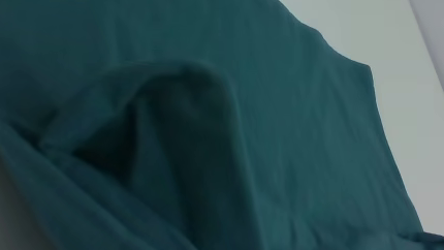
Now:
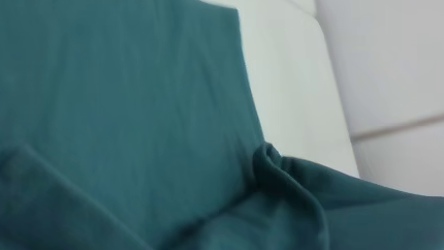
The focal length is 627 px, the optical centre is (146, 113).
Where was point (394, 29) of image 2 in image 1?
out of view
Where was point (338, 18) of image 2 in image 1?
out of view
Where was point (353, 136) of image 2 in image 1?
out of view
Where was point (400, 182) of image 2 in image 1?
out of view
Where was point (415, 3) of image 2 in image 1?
out of view
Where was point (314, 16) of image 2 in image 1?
out of view
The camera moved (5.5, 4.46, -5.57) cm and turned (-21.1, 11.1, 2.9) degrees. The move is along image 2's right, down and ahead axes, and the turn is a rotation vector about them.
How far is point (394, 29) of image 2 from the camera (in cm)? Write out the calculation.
Match in image 1: out of view, so can't triangulate
Depth ≈ 89.8 cm
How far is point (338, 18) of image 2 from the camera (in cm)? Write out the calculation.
Match in image 1: out of view, so can't triangulate
Depth ≈ 94.8 cm
